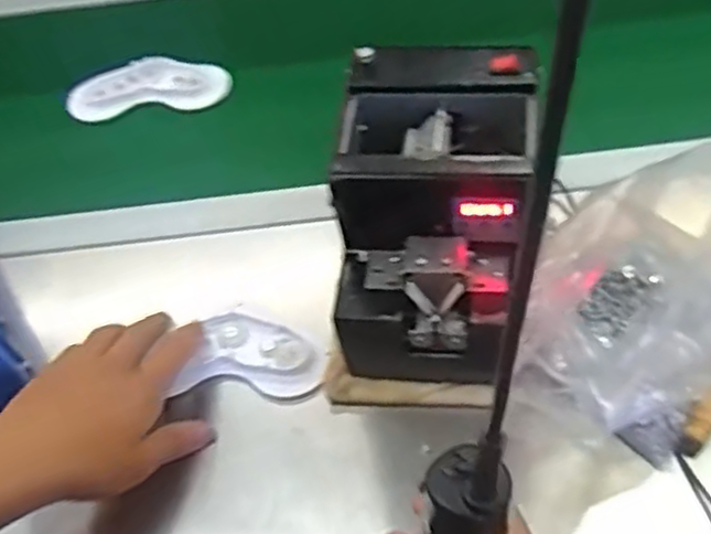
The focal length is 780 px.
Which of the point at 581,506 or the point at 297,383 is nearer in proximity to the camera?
the point at 581,506

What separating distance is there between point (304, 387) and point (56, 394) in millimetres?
161

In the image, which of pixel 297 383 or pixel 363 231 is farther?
pixel 297 383

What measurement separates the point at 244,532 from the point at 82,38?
63.5cm

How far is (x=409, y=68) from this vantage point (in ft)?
1.716

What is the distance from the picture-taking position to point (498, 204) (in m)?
0.462

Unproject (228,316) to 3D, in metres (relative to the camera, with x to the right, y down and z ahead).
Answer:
(-0.095, 0.038, 0.605)

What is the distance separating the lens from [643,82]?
0.724 m

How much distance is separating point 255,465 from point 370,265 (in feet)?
0.527

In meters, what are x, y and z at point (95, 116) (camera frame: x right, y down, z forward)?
(-0.254, -0.147, 0.803)

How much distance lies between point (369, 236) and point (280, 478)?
0.570 ft

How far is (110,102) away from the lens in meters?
0.803

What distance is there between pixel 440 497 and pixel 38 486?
10.32 inches

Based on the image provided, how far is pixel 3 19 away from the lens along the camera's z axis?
933mm

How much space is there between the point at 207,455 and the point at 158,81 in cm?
41.2

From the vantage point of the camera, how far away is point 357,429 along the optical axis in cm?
53.5

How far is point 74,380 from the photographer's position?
0.507m

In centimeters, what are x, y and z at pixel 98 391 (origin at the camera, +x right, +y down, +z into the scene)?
(-15.6, 7.7, 49.0)

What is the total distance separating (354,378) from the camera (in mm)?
544

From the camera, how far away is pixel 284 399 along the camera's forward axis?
0.560 m
